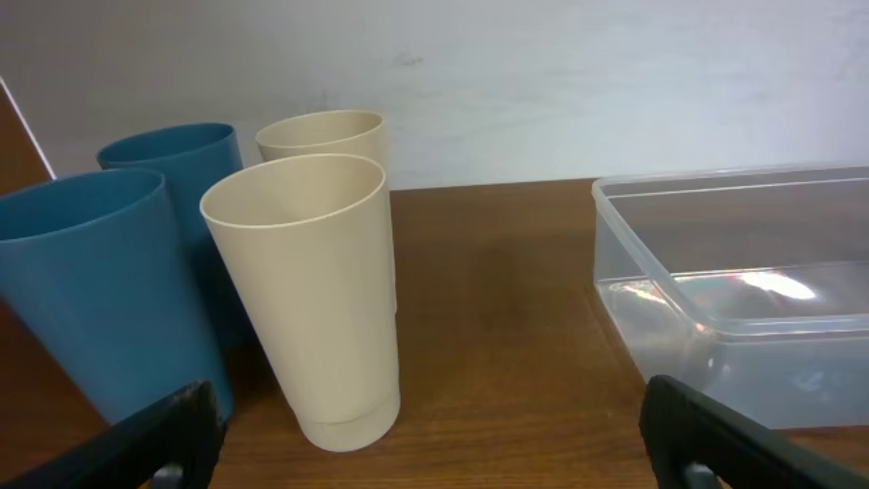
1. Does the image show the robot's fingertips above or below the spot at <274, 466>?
Above
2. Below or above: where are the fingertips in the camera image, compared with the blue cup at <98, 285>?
Below
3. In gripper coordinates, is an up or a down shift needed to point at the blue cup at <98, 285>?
Down
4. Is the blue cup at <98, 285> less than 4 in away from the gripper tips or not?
No
